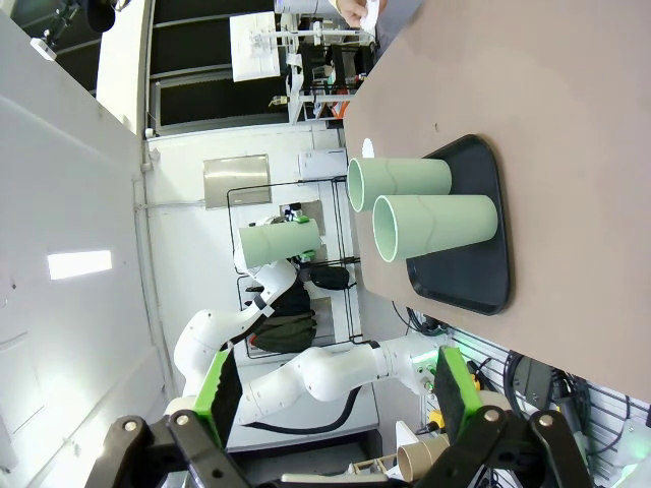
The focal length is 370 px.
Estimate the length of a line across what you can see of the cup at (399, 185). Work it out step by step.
Actual span ≈ 17.1 cm
Edges: (348, 185), (451, 185)
Span in the image = 451 - 348 = 103 px
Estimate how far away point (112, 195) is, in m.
2.917
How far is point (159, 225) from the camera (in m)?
3.938
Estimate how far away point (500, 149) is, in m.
0.443
